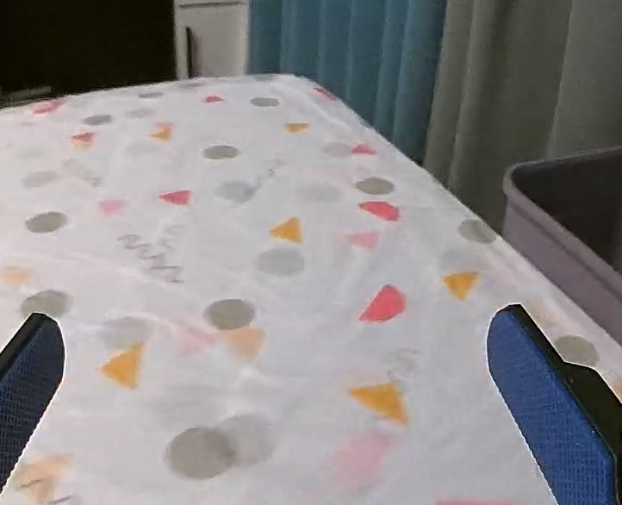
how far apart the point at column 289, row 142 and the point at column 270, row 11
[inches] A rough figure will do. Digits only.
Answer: 33
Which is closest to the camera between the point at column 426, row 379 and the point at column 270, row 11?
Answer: point at column 426, row 379
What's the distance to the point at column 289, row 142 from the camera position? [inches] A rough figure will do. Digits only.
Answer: 21
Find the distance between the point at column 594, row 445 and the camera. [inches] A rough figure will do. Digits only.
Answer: 3
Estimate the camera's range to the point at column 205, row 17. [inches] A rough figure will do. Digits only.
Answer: 53
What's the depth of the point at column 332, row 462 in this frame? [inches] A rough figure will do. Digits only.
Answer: 10
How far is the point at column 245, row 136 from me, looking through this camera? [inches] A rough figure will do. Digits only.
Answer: 21
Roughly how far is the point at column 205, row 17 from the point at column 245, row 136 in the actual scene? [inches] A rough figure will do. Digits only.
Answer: 39
